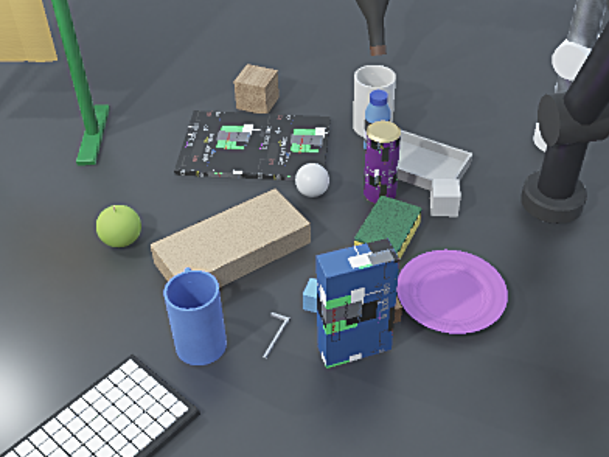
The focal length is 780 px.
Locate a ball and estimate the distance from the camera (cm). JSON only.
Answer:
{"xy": [313, 179], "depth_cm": 123.8}

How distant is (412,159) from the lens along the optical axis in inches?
52.61

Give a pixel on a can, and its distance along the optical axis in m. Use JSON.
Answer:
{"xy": [381, 160], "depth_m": 1.192}

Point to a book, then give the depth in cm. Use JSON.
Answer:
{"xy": [252, 145], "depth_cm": 136.0}

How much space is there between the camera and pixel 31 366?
105.2 centimetres

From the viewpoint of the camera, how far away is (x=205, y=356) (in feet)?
3.39

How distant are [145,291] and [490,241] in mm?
521

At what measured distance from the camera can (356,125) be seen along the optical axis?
138.6 centimetres

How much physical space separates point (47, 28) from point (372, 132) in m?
0.53

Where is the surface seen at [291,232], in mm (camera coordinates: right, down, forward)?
(-19, 6, 1160)

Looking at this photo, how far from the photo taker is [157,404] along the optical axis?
0.98 meters

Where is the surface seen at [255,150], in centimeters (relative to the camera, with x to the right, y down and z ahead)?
(-8.3, -13.5, 135.1)

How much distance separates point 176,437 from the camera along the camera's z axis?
0.97 m

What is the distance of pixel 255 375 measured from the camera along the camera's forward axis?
1031mm

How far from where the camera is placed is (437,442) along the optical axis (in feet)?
3.12
